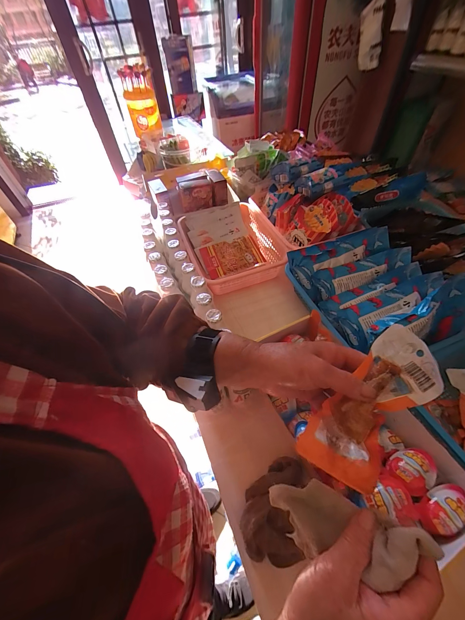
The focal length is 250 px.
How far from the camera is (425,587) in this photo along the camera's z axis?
0.647 feet

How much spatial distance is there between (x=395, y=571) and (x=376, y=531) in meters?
0.027

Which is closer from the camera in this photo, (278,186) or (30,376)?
(30,376)

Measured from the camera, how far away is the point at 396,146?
4.213 feet

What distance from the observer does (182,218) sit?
77.5 centimetres

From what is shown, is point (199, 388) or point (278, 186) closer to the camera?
point (199, 388)

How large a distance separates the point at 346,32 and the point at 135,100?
126.1 cm

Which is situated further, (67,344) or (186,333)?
(186,333)

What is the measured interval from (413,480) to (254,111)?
2561 mm

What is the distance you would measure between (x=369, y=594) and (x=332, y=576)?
30 mm

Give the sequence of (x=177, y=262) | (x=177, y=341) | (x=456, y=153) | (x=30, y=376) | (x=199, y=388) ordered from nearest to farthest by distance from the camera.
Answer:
(x=30, y=376) → (x=199, y=388) → (x=177, y=341) → (x=177, y=262) → (x=456, y=153)

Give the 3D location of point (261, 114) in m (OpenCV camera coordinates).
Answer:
(0.251, -1.701, 2.186)

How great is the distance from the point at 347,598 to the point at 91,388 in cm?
26.9

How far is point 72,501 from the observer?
164 mm

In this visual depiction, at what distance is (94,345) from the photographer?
0.241 metres

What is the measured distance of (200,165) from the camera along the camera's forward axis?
3.344 ft

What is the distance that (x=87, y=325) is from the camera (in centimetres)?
23.4

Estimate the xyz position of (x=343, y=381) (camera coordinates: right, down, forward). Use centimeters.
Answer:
(11.1, 7.2, 25.3)

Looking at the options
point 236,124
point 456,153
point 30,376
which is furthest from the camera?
point 236,124

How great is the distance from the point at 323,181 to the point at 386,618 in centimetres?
79.2

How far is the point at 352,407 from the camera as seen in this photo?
0.852 feet

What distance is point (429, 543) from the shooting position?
0.666 ft

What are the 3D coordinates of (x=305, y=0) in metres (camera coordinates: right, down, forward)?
(0.332, -1.417, 1.151)
